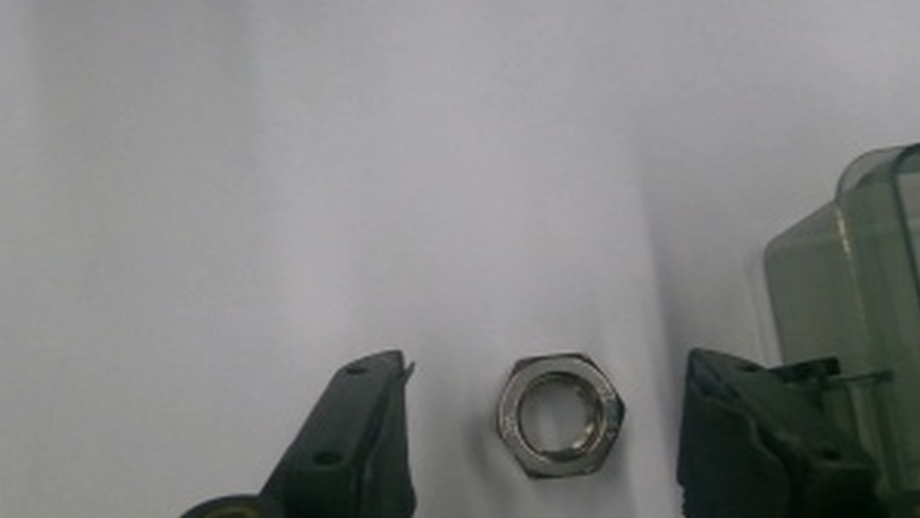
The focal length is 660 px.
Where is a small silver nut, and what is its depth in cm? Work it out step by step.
Pixel: (571, 370)
Edge pixels: (498, 415), (622, 415)
Span in the image = 622 - 498 = 124 px
True span ~ 2.2 cm
Depth = focal length * true span / span in the image = 660 * 2.2 / 124 = 11.7 cm
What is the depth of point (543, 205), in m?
0.129
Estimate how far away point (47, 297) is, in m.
0.124
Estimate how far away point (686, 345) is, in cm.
12.8
